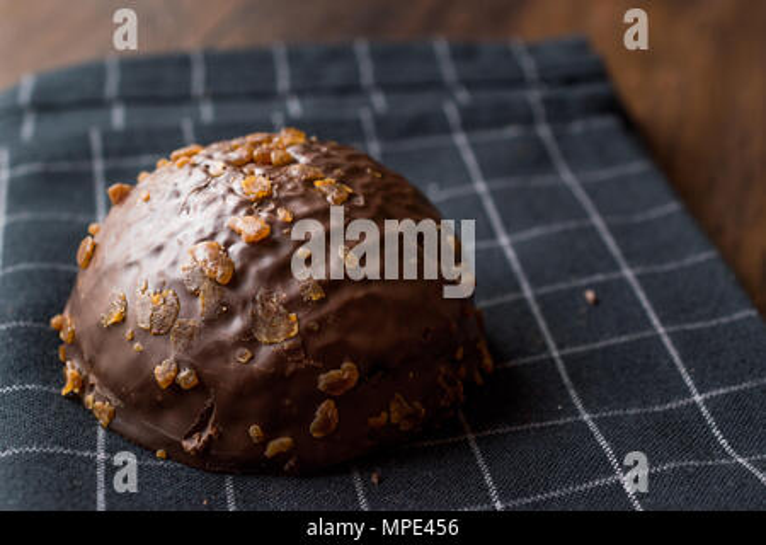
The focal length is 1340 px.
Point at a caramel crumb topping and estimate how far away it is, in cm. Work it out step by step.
Pixel: (273, 319)
Endpoints: (259, 292), (283, 339)
Size in pixels = sqrt((283 - 259)**2 + (339 - 292)**2) = 53 px
Real size ~ 1.2 cm
Depth = focal length * real size / size in pixels = 1340 * 1.2 / 53 = 30.3 cm
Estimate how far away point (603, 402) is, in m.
0.339
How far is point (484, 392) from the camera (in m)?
0.341
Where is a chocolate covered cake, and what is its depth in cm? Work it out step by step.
Pixel: (249, 321)
Endpoints: (79, 280), (487, 355)
Size in pixels = sqrt((487 - 79)**2 + (355 - 280)**2) = 415 px
Real size ~ 9.6 cm
Depth = focal length * real size / size in pixels = 1340 * 9.6 / 415 = 31.0 cm
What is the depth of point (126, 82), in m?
0.448
